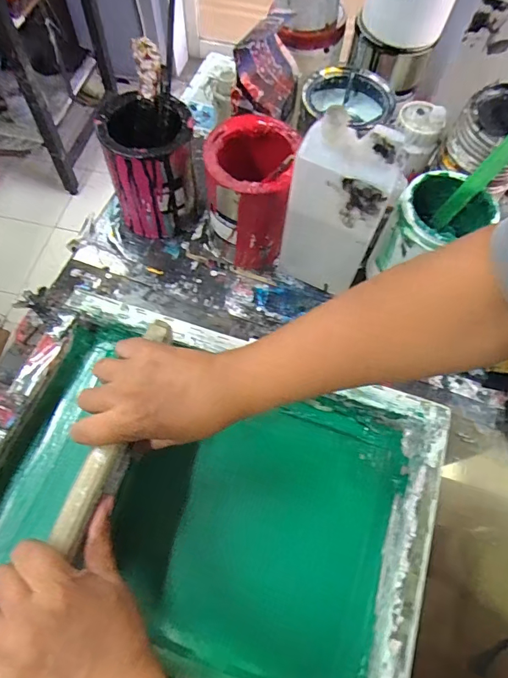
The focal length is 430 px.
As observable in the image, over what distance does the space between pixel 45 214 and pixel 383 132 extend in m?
1.65

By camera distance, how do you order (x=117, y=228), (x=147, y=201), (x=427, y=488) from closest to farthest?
(x=427, y=488) < (x=147, y=201) < (x=117, y=228)

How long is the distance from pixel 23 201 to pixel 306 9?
4.858 feet

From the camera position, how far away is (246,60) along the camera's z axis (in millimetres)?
497

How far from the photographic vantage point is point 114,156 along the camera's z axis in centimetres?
48.3

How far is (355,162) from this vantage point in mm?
391

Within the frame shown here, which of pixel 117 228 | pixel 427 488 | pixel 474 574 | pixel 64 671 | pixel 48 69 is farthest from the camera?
pixel 48 69

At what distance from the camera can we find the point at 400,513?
442mm

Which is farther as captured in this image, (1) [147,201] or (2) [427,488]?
(1) [147,201]

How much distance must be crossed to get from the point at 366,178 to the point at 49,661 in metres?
0.43

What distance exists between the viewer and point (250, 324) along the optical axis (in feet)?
1.81

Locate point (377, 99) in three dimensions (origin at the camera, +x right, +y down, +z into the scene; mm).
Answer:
(154, -297, 537)

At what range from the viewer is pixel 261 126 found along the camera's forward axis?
1.588ft

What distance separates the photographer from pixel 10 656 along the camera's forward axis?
0.28 metres

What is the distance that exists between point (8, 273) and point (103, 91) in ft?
2.89

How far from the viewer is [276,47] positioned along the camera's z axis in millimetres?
519

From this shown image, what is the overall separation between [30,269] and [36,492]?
149.7 centimetres

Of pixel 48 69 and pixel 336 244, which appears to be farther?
pixel 48 69

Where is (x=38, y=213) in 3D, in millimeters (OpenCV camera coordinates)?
(-835, -485, 1682)

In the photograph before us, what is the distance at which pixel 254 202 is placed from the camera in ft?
1.49

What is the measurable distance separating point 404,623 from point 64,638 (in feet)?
0.92

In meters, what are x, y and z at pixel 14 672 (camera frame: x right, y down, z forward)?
(-0.154, 0.214, 0.279)

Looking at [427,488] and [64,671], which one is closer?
[64,671]
